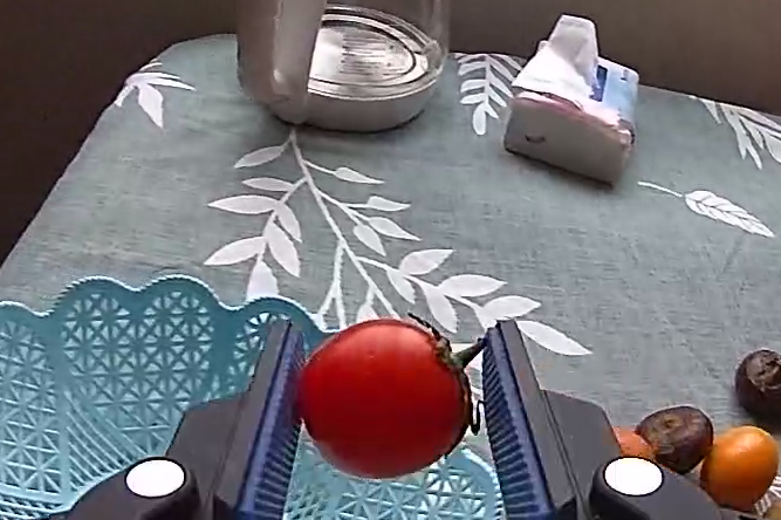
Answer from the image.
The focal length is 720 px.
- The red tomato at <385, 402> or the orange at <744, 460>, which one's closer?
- the red tomato
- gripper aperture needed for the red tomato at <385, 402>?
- 2.6cm
